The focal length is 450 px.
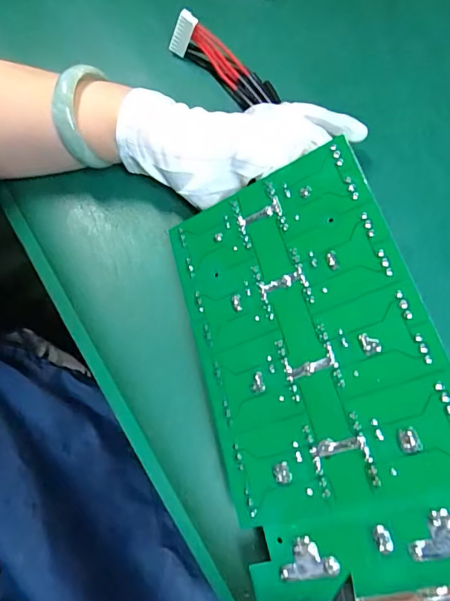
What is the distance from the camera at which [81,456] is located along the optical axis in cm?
39.9

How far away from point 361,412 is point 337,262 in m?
0.078

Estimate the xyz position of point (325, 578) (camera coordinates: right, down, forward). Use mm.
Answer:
(48, 130, 226)

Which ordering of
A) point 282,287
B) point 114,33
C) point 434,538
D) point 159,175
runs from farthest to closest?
point 114,33 > point 159,175 > point 282,287 > point 434,538

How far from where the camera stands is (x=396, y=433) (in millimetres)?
218

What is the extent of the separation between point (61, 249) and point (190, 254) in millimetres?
105

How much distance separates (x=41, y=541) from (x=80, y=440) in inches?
3.76

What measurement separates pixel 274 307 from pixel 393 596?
142 mm

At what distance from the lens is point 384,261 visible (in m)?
0.231

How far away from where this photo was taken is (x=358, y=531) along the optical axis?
220 millimetres

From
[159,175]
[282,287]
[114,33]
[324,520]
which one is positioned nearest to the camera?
[324,520]

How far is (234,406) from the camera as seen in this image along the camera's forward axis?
261mm

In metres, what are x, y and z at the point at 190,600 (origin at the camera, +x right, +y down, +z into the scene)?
(-0.025, 0.220, 0.353)

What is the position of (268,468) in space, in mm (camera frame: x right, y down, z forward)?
(23, 87, 245)

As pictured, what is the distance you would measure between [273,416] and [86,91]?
0.243m

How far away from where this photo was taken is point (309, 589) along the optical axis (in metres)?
0.229

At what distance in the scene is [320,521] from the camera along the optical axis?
22.9 cm

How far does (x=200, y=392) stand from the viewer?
0.977ft

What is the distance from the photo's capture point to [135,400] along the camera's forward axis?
0.300 m

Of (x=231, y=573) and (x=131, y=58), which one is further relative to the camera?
(x=131, y=58)

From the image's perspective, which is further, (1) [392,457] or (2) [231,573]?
(2) [231,573]

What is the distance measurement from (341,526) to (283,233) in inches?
6.02

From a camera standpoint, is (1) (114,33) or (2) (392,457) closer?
(2) (392,457)
